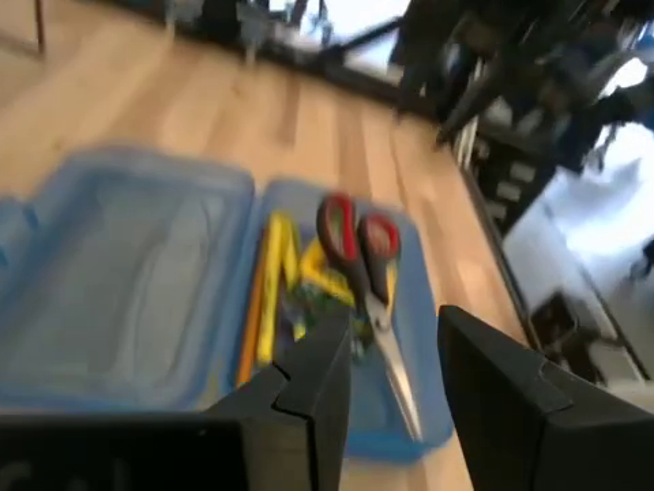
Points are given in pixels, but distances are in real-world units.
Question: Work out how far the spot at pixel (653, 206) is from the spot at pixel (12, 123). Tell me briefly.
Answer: My estimate is 444.4 cm.

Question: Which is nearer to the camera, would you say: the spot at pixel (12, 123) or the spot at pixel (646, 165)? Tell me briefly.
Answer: Going with the spot at pixel (12, 123).

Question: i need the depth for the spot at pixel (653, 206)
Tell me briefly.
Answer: I'd estimate 359.3 cm.

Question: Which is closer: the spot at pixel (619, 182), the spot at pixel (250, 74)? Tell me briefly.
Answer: Looks like the spot at pixel (250, 74).

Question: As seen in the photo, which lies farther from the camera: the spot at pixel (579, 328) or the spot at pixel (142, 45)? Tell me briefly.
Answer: That's the spot at pixel (142, 45).

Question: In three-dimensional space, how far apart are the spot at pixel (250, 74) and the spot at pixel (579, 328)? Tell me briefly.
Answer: About 50.0 cm, straight-line.

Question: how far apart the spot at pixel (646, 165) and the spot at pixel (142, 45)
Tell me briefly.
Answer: roughly 462.0 cm

